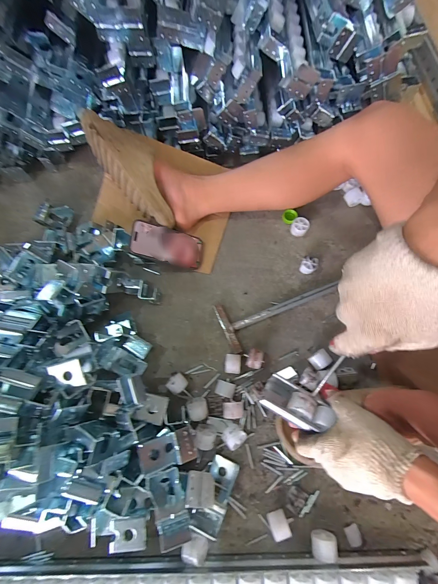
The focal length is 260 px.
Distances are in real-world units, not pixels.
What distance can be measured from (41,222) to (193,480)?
62.6 centimetres

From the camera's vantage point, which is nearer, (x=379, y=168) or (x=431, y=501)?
(x=431, y=501)

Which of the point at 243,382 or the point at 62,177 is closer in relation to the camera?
the point at 243,382

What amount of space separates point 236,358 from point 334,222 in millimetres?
376

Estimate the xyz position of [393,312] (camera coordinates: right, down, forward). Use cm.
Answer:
(13.3, 1.6, 19.8)

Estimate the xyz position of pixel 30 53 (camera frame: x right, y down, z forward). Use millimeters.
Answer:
(-417, -529, 577)

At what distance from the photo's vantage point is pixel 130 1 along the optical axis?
20.76 inches

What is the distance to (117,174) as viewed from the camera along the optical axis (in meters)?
0.50

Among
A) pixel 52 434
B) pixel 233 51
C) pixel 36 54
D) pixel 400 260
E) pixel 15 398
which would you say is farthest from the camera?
pixel 36 54

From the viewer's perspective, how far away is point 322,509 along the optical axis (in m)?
0.43

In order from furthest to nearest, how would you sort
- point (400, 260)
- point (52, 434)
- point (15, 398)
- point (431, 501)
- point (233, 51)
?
1. point (233, 51)
2. point (52, 434)
3. point (15, 398)
4. point (431, 501)
5. point (400, 260)

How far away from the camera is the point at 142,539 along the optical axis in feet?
1.23

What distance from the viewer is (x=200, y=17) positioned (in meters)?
0.45

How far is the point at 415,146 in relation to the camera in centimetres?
42.9

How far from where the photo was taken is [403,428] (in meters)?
0.36

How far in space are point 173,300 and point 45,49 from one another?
635 mm

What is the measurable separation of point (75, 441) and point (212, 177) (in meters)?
0.54

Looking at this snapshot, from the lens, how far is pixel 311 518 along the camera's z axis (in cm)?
42.1

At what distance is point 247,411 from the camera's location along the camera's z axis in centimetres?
47.4

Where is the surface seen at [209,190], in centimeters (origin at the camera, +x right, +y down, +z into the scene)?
(-2.0, -21.5, 55.2)

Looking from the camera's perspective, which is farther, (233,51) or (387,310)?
(233,51)

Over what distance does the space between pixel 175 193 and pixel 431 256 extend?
468 millimetres

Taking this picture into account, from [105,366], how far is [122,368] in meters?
0.03
